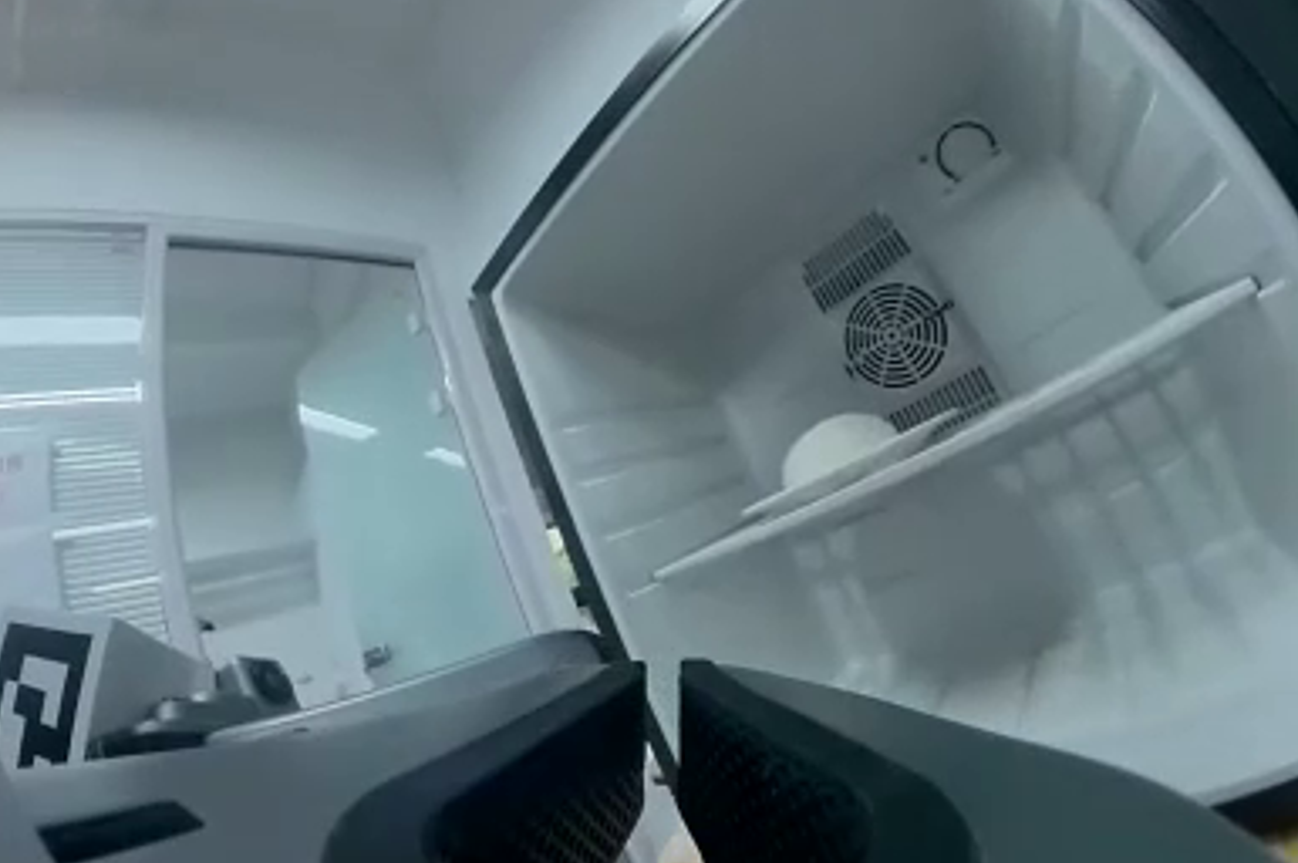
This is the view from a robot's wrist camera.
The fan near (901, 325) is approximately 8.0 cm in width.
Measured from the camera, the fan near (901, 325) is 36.2 cm away.
